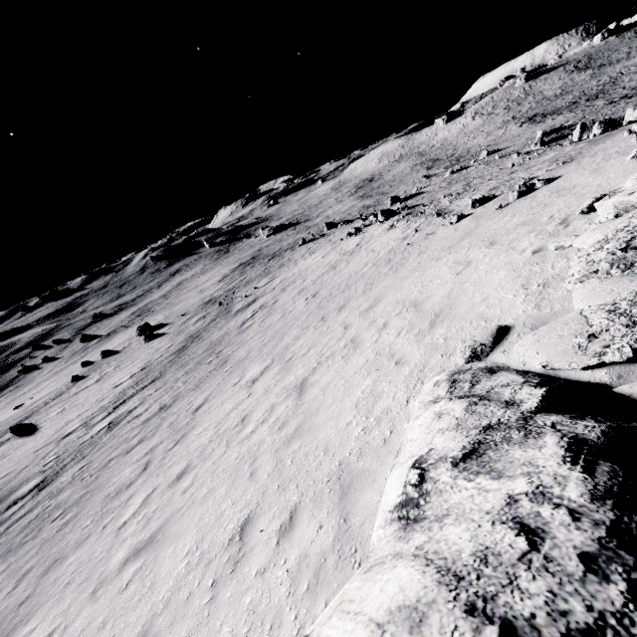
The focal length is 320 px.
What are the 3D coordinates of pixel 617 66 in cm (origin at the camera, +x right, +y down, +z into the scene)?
(6251, -5273, 6656)

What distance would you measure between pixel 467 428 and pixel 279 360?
31.3 feet

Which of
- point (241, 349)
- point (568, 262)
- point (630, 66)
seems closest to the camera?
point (568, 262)

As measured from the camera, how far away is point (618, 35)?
7825 cm

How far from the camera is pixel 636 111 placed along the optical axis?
28172 millimetres

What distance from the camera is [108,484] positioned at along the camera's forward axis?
1113cm

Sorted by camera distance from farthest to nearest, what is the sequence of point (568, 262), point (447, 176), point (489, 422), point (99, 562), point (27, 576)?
point (447, 176)
point (27, 576)
point (99, 562)
point (568, 262)
point (489, 422)

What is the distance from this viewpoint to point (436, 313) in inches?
324

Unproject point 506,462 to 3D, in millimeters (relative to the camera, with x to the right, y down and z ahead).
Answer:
(1650, 1265, 2801)

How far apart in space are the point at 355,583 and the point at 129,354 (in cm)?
3270

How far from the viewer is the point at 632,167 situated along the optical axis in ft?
27.8

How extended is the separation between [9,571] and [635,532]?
49.0 feet

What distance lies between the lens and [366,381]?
7629 mm

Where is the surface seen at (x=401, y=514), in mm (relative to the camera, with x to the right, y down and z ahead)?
(766, 1803, 2936)

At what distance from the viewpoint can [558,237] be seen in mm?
7469

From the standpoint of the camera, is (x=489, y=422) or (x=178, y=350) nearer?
(x=489, y=422)

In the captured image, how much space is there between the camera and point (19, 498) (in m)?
13.7

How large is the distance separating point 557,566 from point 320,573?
343 cm

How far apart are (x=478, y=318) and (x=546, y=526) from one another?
523 cm

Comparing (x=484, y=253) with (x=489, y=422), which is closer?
(x=489, y=422)

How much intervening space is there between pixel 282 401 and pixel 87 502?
7909mm

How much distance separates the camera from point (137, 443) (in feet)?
42.3

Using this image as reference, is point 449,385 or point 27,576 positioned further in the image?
point 27,576
